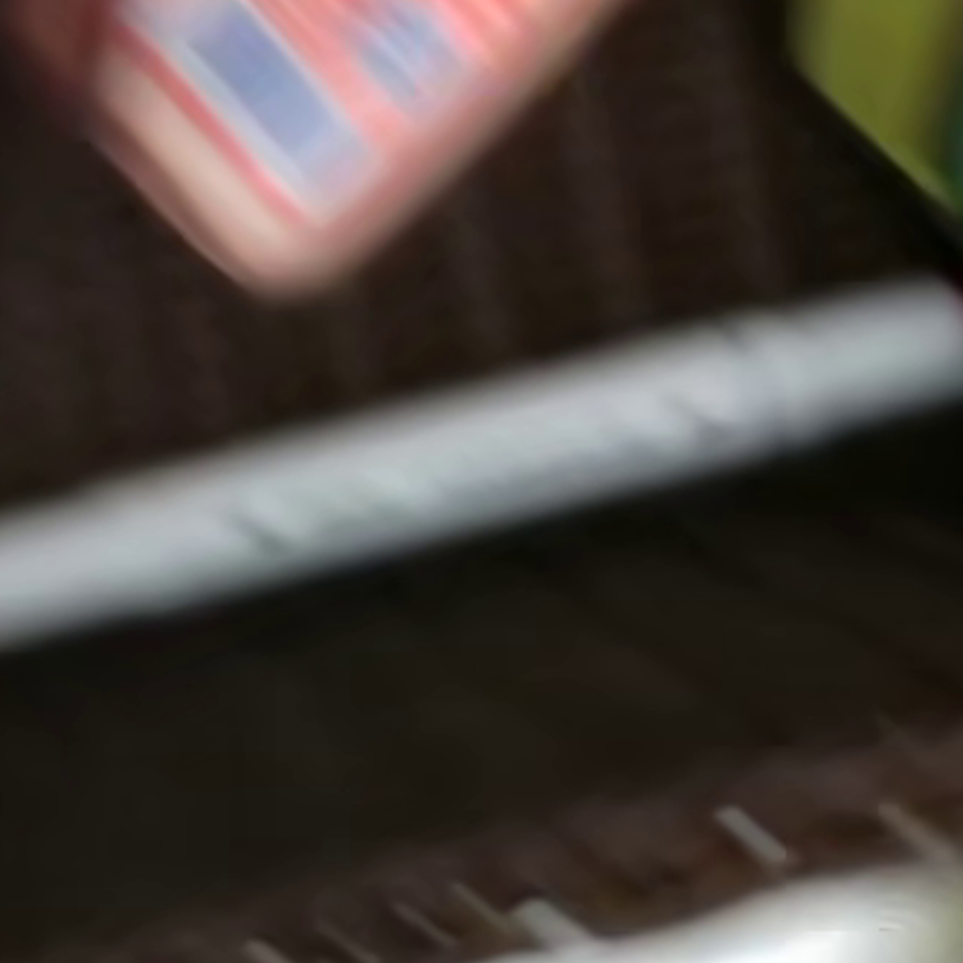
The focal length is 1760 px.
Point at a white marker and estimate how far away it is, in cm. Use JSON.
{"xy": [462, 471], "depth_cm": 25.0}
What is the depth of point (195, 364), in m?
0.248
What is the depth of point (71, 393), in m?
0.246
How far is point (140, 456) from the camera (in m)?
0.248
